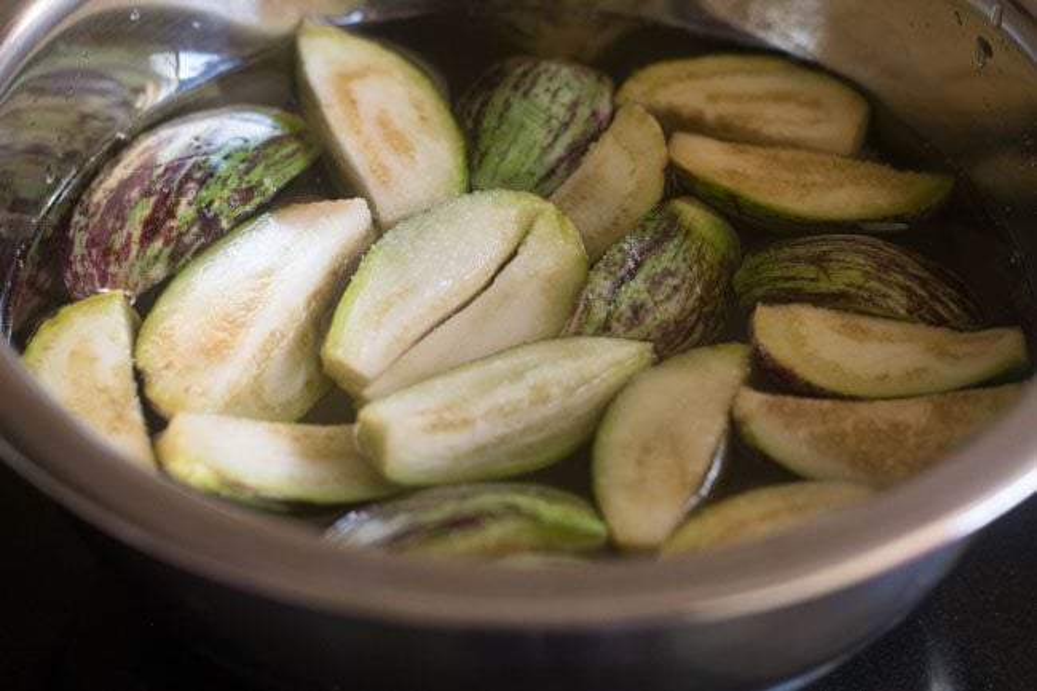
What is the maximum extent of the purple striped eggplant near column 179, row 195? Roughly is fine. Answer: The real-world length of the purple striped eggplant near column 179, row 195 comes to approximately 0.08 meters.
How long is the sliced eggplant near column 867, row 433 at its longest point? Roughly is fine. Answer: The longest measurement of the sliced eggplant near column 867, row 433 is around 0.07 meters.
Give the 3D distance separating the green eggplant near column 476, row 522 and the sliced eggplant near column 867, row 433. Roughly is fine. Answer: The estimated distance from the sliced eggplant near column 867, row 433 to the green eggplant near column 476, row 522 is 0.11 meters.
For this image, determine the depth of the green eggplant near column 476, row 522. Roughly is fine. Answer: Measured from the camera, the green eggplant near column 476, row 522 is 0.44 meters away.
